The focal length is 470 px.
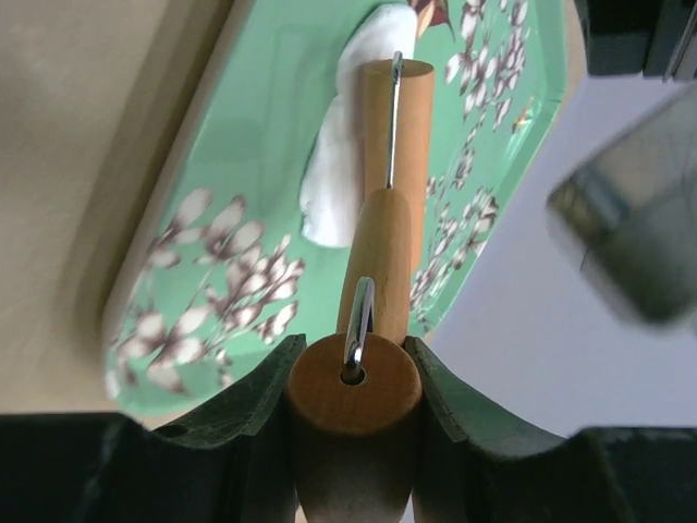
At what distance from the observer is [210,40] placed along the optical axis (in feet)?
0.499

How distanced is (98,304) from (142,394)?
0.148ft

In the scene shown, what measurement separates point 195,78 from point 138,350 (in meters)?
0.107

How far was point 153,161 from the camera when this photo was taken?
0.157 meters

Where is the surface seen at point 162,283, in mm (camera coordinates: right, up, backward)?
(-72, -9, -184)

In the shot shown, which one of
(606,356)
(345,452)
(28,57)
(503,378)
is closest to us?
(345,452)

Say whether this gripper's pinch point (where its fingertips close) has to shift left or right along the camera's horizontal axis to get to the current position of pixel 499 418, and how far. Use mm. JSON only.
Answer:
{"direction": "right", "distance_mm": 24}

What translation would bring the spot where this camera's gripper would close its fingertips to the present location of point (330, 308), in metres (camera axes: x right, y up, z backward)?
(-0.014, -0.004, -0.169)

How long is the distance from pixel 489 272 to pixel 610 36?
1.903 feet

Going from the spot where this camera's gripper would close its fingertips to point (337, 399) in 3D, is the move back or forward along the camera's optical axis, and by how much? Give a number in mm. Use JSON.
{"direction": "back", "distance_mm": 57}

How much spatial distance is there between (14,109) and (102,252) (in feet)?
0.172

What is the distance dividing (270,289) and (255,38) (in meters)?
0.125

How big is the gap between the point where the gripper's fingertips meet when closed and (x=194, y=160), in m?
0.087

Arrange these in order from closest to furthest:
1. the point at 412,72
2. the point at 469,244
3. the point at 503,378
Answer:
the point at 412,72, the point at 469,244, the point at 503,378

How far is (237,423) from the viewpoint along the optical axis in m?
0.079

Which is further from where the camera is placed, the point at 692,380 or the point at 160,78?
the point at 692,380

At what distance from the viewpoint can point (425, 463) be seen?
101mm

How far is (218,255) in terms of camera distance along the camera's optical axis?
202 millimetres

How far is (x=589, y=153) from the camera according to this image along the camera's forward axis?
2.078 ft

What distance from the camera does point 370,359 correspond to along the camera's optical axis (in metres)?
0.098

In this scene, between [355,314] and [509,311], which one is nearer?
[355,314]

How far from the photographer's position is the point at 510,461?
0.159 ft

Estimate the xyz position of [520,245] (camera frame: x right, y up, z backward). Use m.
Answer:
(0.241, 0.022, -0.657)

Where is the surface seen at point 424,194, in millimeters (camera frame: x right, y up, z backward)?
(35, 31, -218)

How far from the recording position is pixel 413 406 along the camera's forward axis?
9.1cm

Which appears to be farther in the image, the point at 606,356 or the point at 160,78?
the point at 606,356
